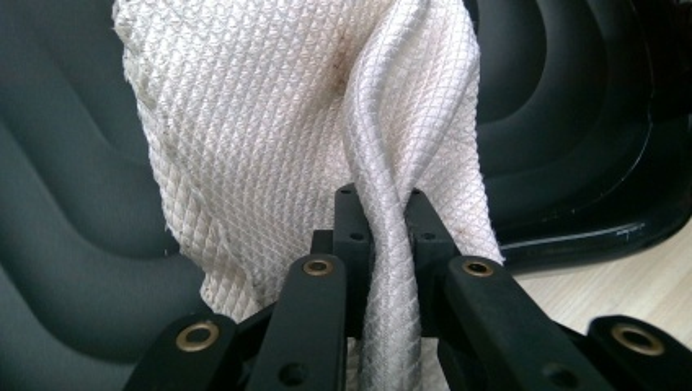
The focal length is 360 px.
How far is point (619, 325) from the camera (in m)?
0.060
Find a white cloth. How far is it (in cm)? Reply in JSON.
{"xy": [306, 96], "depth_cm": 11.9}
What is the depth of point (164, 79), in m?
0.098
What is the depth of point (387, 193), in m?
0.090
